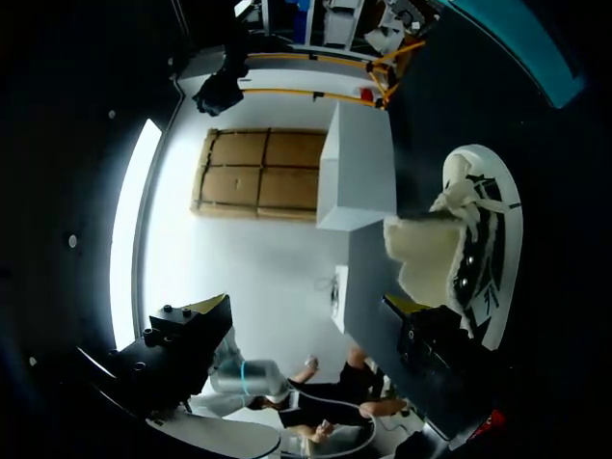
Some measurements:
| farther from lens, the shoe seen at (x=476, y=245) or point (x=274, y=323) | point (x=274, y=323) |
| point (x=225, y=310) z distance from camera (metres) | 0.10 |
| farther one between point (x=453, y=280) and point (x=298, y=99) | point (x=298, y=99) |
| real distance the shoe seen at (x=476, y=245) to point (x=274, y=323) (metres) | 1.62 |
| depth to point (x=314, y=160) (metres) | 1.58 |
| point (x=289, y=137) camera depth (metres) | 1.62 |
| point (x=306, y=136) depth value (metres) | 1.62 |
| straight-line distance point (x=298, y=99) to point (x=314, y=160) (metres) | 0.79 |
